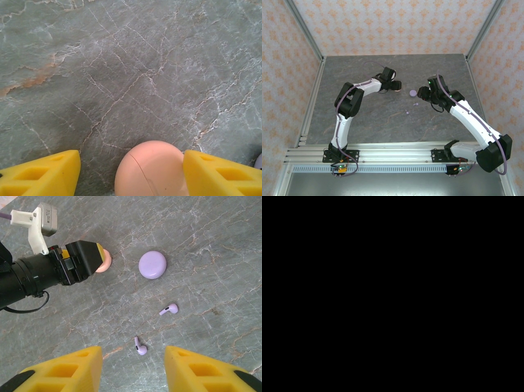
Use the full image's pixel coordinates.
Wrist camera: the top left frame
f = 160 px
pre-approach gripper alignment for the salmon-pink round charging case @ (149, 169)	1.0 cm right and 0.1 cm down
